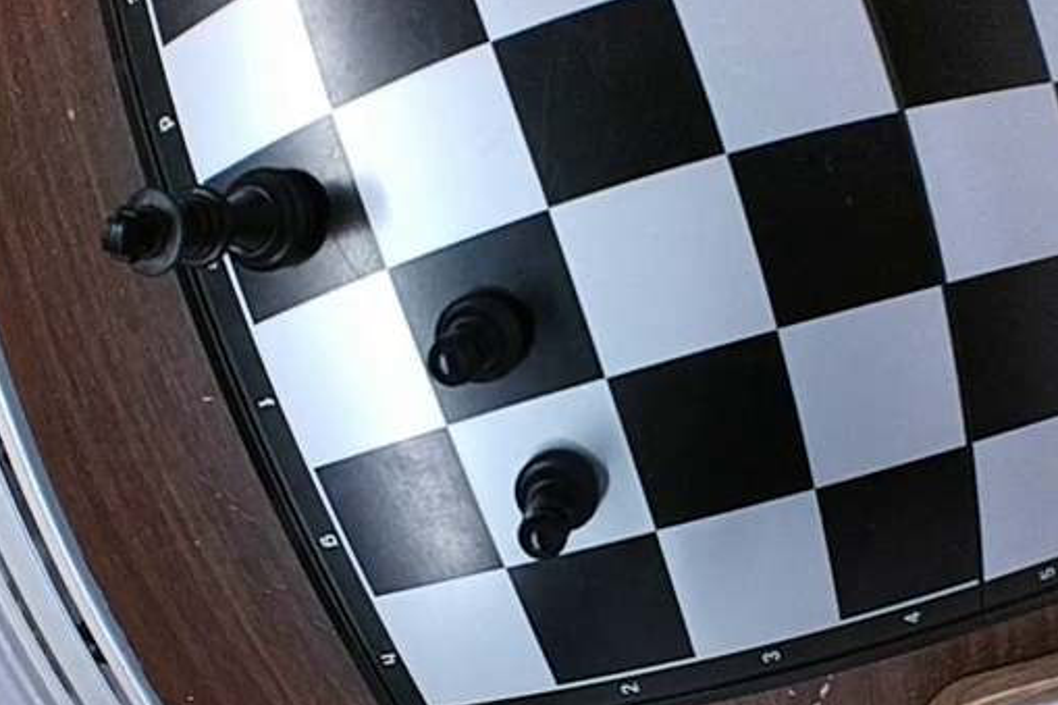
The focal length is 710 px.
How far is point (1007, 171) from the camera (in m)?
0.104
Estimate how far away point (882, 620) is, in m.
0.138
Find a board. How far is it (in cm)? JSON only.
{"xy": [878, 285], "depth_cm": 11.4}
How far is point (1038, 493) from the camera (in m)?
0.124
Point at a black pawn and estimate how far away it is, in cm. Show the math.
Location: (560, 483)
Edges: (518, 504), (597, 504)
Size in pixels = 597 - 518 = 79 px
Actual size ~ 1.4 cm
Depth = focal length * actual size / size in pixels = 710 * 1.4 / 79 = 12.6 cm
